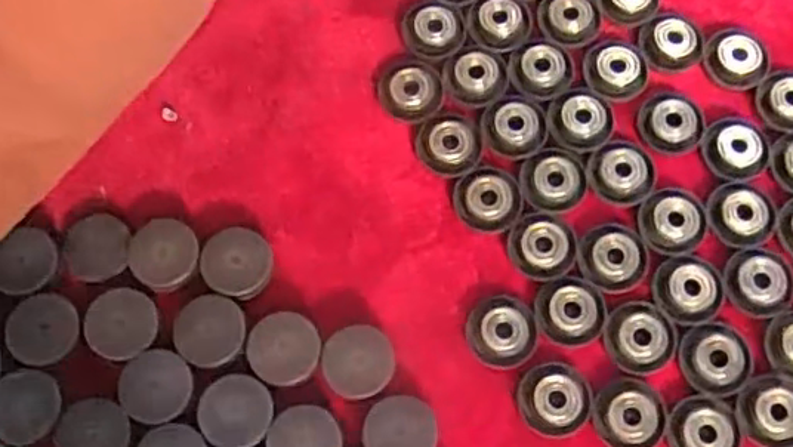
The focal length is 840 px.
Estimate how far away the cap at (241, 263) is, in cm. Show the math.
Edges: (199, 263), (273, 263)
Physical span ≈ 3.5 cm
Span in pixels = 273 - 199 = 74 px
Distance = focal length × physical span / span in pixels = 840 × 3.5 / 74 = 39.7 cm
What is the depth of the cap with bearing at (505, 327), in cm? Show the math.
Edges: (502, 294), (502, 369)
Physical span ≈ 3.5 cm
Span in pixels = 369 - 294 = 75 px
Distance = focal length × physical span / span in pixels = 840 × 3.5 / 75 = 39.2 cm
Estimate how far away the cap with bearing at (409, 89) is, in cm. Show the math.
Edges: (375, 88), (442, 88)
Physical span ≈ 3.4 cm
Span in pixels = 442 - 375 = 67 px
Distance = focal length × physical span / span in pixels = 840 × 3.4 / 67 = 42.6 cm
